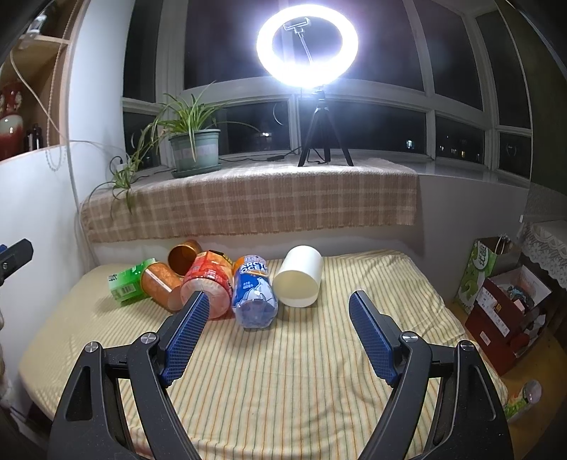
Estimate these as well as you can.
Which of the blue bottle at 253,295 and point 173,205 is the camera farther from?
point 173,205
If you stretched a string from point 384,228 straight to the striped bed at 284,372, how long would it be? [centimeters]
39 centimeters
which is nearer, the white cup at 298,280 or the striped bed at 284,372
the striped bed
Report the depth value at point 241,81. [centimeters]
93 centimeters
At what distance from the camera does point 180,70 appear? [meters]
0.87 meters
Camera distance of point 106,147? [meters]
0.55 meters
